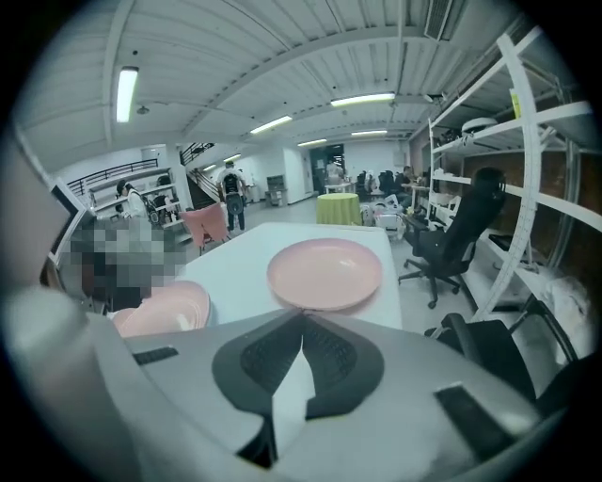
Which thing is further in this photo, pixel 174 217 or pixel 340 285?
pixel 174 217

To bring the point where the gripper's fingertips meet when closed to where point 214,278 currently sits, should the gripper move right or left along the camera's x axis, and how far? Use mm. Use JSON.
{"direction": "left", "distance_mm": 226}

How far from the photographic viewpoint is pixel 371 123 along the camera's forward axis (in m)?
3.875

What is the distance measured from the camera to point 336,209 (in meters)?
1.846

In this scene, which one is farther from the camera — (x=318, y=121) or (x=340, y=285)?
(x=318, y=121)

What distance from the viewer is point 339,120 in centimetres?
373.2

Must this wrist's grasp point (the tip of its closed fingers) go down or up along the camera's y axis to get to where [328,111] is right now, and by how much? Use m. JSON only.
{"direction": "up", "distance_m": 3.228}

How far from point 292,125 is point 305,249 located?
5156 mm

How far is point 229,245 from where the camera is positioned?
21.37 inches

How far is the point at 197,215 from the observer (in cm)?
173.2

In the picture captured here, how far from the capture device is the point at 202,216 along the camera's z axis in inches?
70.45

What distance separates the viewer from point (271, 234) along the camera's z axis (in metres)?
0.595

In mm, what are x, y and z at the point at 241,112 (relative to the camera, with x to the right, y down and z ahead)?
(-1440, -2988, 2585)

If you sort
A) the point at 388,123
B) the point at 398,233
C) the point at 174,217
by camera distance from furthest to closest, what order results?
the point at 388,123 > the point at 174,217 > the point at 398,233

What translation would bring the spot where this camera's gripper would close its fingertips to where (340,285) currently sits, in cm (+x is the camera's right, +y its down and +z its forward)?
(8.8, 4.7, 16.8)

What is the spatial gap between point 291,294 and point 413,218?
1.296 m

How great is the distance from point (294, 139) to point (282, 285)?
20.924ft

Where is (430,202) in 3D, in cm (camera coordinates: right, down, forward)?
(218.4, -57.8, 186.7)

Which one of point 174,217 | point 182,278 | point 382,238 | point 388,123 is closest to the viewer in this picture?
point 182,278

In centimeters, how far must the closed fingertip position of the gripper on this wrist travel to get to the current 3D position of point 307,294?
16.9

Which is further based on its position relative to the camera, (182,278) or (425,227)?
(425,227)

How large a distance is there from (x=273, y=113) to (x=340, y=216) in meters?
3.430

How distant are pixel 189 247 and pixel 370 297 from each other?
363.3 cm

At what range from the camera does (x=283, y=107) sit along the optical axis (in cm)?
277.3

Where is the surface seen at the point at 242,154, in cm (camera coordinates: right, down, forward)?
(-258.3, -359.3, 541.6)

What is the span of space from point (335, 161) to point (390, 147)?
2.397 m

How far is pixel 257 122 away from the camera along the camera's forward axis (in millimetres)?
3352
